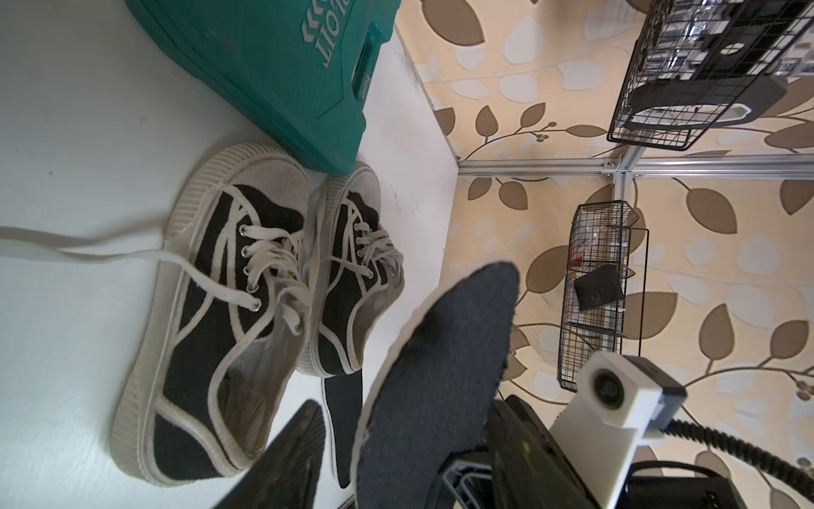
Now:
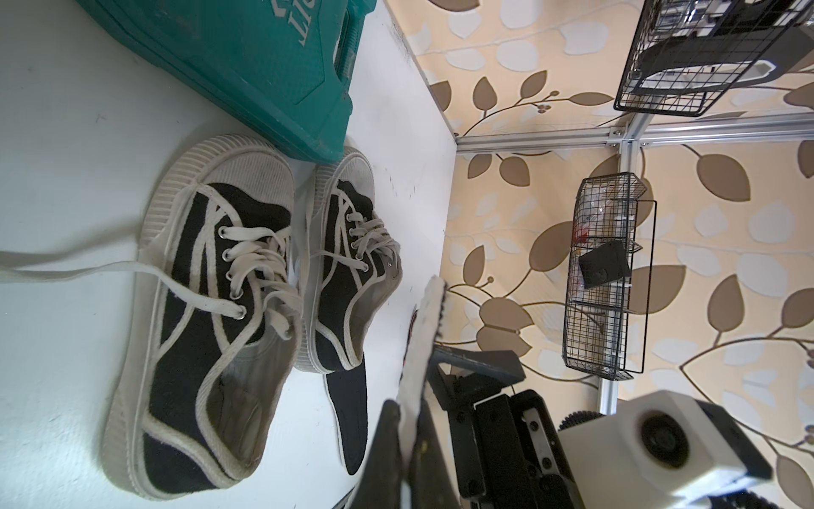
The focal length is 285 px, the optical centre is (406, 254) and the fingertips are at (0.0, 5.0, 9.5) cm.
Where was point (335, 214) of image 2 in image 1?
[344, 222]
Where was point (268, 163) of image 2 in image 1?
[288, 171]
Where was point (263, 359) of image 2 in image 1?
[269, 355]
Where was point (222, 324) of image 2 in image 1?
[238, 315]
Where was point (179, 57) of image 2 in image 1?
[221, 71]
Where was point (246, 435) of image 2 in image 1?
[250, 428]
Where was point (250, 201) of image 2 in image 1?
[269, 204]
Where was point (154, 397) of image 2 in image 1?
[169, 380]
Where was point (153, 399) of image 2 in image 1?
[168, 382]
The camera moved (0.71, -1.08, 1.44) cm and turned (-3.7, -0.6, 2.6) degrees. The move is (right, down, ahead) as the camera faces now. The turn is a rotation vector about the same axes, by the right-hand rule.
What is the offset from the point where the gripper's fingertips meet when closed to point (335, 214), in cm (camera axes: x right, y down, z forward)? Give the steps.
Same point in image 1: (344, 222)
Lens distortion: small
Without the rotation = (344, 222) rotated by (3.7, 0.6, -2.6) degrees = (345, 206)
Parallax in x = 345 - 335 = 10 px
Pixels from centre = 345 - 406 = -61 px
Depth = (focal length × move right - pixels from centre × move ahead) / parallax = (285 × 0.71 - (-61) × 1.44) / 10 = (202.35 - (-87.84)) / 10 = 290.19 / 10 = 29.0 cm
Right of the camera ≈ -7.2 cm
Down from the camera ≈ -3.8 cm
From the fingertips = (right, down, depth) - fingertips = (-7.2, -3.8, 29.0) - (0.0, 5.0, 9.5) = (-7.2, -8.8, 19.5) cm
Between the fingers? no
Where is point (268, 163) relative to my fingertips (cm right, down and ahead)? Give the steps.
Same point in image 1: (288, 171)
Lens distortion: small
Without the rotation = (288, 171) rotated by (3.7, 0.6, -2.6) degrees = (285, 157)
Parallax in x = 285 - 268 = 17 px
Pixels from centre = 285 - 406 = -121 px
Depth = (focal length × move right - pixels from centre × move ahead) / parallax = (285 × 0.71 - (-121) × 1.44) / 17 = (202.35 - (-174.24)) / 17 = 376.59 / 17 = 22.2 cm
Right of the camera ≈ -10.7 cm
Down from the camera ≈ -6.6 cm
From the fingertips = (right, down, depth) - fingertips = (-10.7, -6.6, 22.2) - (0.0, 5.0, 9.5) = (-10.7, -11.6, 12.7) cm
Between the fingers? no
